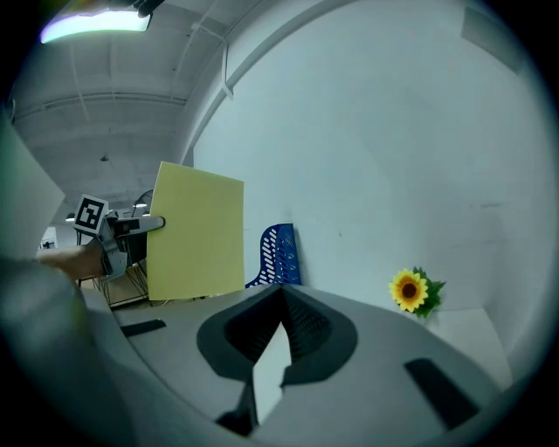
Give me the range from the camera to the folder at (x=196, y=232). A rough figure will do.
11 in

How far is the holder at (x=277, y=253) from where the picture was taken? A rough figure will do.
17 in

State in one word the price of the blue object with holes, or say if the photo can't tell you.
Unknown

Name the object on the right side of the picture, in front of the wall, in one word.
Sunflower

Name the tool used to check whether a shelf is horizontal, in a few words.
A spirit level

Assess if the spot at pixel (x=361, y=248) is at a larger distance from the camera than the spot at pixel (x=161, y=196). Reply YES or NO.
YES

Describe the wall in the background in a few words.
Plain, pale wall

